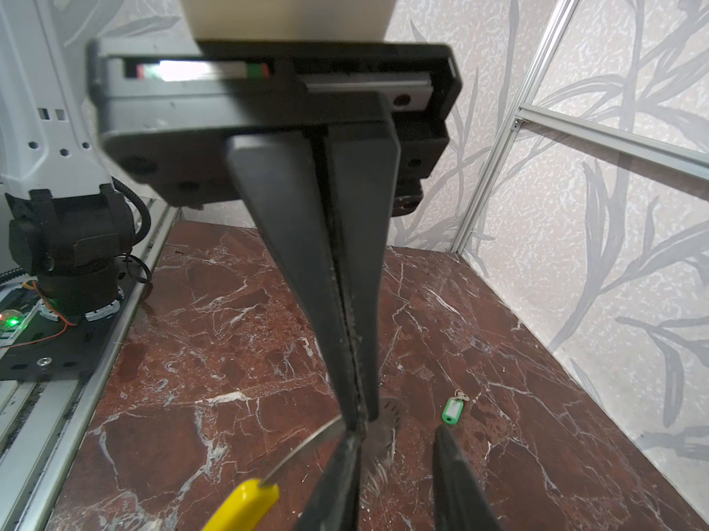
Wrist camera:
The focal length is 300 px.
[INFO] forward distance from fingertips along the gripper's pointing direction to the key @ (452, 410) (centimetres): 23
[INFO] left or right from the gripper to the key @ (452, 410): right
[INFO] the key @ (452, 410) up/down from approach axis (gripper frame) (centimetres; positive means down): 27
